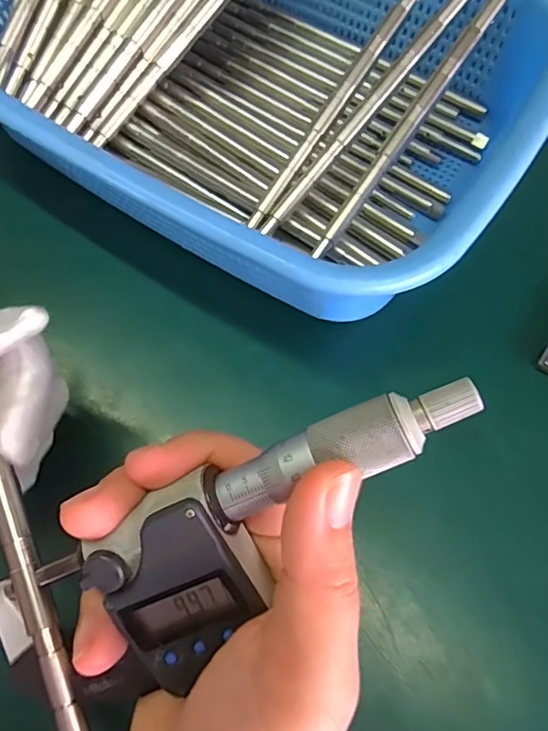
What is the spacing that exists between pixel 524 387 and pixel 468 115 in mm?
158

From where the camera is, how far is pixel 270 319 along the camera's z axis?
26.8cm

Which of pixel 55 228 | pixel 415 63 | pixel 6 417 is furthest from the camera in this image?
pixel 55 228

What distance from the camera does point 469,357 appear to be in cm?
25.7

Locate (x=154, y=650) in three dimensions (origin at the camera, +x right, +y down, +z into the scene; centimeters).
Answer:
(-3.4, 8.2, 16.3)

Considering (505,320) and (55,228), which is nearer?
(505,320)

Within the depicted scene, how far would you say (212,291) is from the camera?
0.910ft

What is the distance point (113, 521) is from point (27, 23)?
0.25 m

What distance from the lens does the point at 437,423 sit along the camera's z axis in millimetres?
145

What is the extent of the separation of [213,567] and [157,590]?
0.02 metres

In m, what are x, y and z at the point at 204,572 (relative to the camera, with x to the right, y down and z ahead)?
(-0.019, 0.055, 0.152)

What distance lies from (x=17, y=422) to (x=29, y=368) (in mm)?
19

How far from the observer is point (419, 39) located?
0.804 ft

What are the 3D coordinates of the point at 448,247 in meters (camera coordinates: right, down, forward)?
(0.063, -0.043, 0.197)

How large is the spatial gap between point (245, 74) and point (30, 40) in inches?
4.61

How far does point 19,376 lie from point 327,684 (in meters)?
0.13

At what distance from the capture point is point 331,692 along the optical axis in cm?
12.9

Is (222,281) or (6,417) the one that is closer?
(6,417)

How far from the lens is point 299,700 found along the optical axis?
12.8cm

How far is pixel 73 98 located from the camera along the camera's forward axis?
0.902 ft

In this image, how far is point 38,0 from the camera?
266 millimetres

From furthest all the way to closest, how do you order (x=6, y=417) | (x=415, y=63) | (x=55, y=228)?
(x=55, y=228), (x=415, y=63), (x=6, y=417)

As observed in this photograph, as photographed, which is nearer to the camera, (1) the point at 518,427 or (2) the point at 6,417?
(2) the point at 6,417
